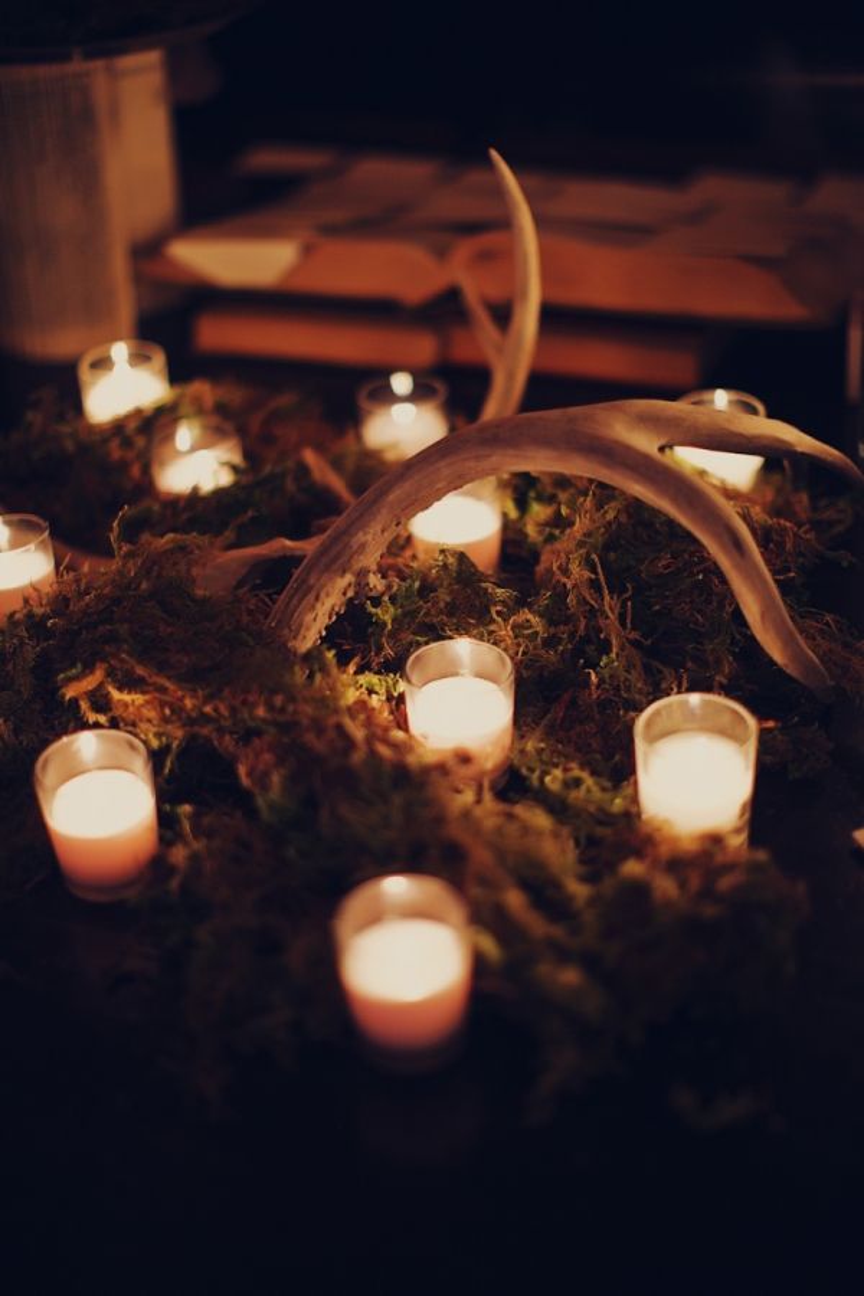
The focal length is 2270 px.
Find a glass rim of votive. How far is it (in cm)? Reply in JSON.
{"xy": [399, 903], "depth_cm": 86.0}
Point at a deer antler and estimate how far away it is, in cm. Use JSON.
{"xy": [523, 307], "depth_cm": 115.8}
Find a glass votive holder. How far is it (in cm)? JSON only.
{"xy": [405, 966], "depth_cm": 86.1}
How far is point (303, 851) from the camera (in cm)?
90.4
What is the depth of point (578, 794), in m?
0.942
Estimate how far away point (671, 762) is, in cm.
94.4
